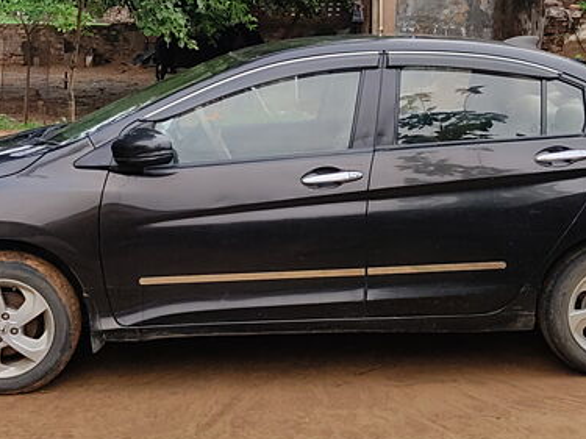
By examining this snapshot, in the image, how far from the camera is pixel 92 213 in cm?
462

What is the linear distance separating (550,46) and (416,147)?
830 cm

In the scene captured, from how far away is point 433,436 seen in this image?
4263mm

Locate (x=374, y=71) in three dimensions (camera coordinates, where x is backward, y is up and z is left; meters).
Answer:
(-4.88, 0.73, -0.40)

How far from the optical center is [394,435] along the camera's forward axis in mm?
4279

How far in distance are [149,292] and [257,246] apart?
0.55 meters

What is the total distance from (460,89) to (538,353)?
4.81 feet

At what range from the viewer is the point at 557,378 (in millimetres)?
4908

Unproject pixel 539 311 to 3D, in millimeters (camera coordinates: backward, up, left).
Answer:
(-4907, -451, -1209)

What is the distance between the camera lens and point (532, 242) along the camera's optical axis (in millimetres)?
4783

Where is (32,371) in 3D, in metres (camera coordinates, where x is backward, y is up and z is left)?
(-4.69, -0.70, 1.20)

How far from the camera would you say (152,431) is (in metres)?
4.32

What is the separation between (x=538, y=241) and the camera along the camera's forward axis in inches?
188

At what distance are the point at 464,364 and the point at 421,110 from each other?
132 cm

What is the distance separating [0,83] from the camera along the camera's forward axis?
2428 cm

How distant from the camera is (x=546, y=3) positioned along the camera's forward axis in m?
12.3

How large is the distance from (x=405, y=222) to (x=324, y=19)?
1678cm

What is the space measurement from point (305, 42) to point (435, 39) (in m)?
0.66
